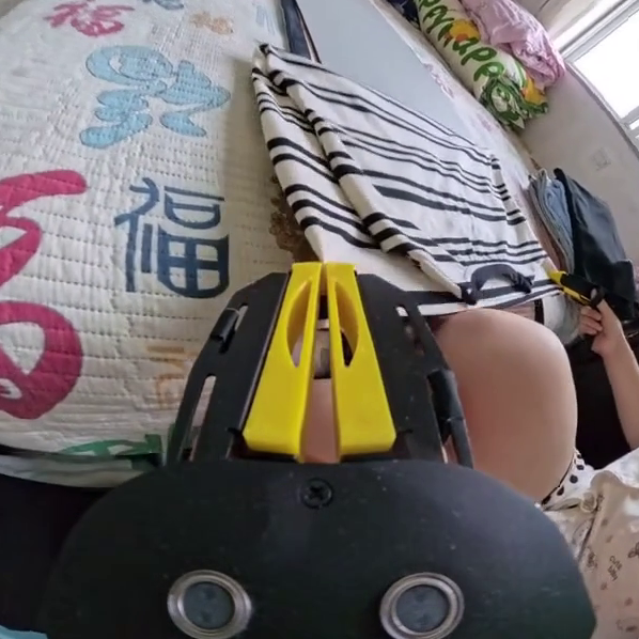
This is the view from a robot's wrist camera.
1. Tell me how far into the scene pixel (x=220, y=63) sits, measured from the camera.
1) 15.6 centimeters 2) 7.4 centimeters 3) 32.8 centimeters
3)
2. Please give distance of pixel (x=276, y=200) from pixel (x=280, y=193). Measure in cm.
1.2 centimeters
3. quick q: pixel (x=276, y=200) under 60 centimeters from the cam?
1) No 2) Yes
2)
